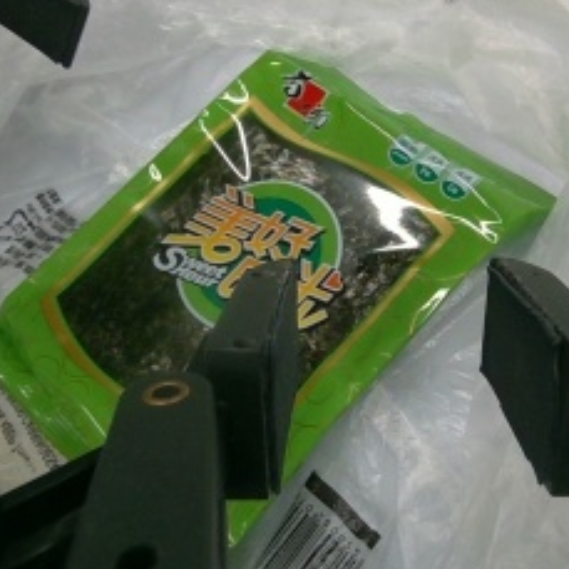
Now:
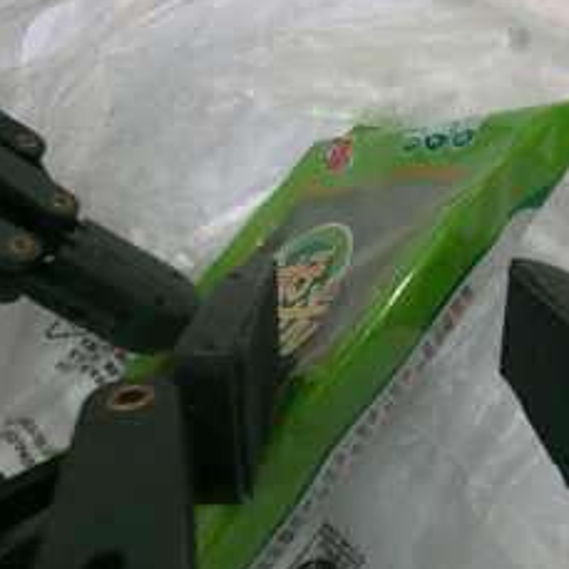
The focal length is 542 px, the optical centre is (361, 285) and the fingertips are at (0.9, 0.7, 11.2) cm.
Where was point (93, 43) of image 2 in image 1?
out of view
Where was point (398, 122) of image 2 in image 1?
[340, 62]
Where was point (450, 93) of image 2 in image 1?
[389, 41]
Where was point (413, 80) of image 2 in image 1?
[355, 24]
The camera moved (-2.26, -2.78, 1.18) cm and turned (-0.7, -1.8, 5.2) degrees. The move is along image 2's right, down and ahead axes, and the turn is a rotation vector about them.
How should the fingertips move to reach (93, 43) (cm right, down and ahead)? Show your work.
Same point in image 1: out of view, so can't triangulate
Depth: about 19.5 cm
Right of the camera: about -9.8 cm
Down from the camera: about -8.8 cm
From the fingertips = (right, down, depth) - fingertips = (-9.8, -8.8, 19.5) - (0.9, 0.7, 11.2) = (-10.7, -9.5, 8.3) cm
Would the fingertips close on that exact spot? no
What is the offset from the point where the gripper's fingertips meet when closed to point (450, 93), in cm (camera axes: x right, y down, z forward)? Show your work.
Same point in image 1: (389, 41)
Lens distortion: small
Corrected for the turn = (389, 41) rotated by (0.7, 1.8, -5.2) degrees = (384, 30)
Parallax in x = 384 - 450 = -66 px
Pixels from centre = 384 - 361 = 23 px
Depth = (focal length * move right - pixels from centre * move ahead) / parallax = (542 * (-2.26) - 23 * 1.18) / (-66) = (-1224.92 - 27.14) / (-66) = -1252.06 / (-66) = 19.0 cm
Right of the camera = (x - centre x) * depth / focal length = (450 - 361) * 19.0 / 542 = 3.1 cm
Down from the camera = (y - centre y) * depth / focal length = (93 - 285) * 19.0 / 542 = -6.7 cm
From the fingertips = (right, down, depth) - fingertips = (3.1, -6.7, 19.0) - (0.9, 0.7, 11.2) = (2.2, -7.4, 7.8) cm
Would the fingertips close on that exact spot? no
